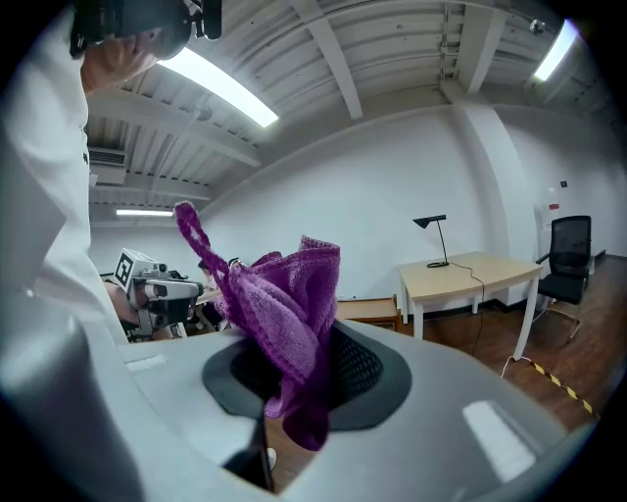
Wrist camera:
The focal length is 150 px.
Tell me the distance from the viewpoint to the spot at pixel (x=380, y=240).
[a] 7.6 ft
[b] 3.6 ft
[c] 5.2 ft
[c]

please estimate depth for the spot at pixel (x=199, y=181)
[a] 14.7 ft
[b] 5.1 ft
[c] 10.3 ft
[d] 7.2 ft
[d]

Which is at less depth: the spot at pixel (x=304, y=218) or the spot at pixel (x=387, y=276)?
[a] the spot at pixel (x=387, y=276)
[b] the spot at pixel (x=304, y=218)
[a]

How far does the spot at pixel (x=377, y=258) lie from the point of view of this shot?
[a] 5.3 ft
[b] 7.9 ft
[a]

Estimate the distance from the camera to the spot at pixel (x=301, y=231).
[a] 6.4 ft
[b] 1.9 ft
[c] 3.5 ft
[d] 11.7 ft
[a]

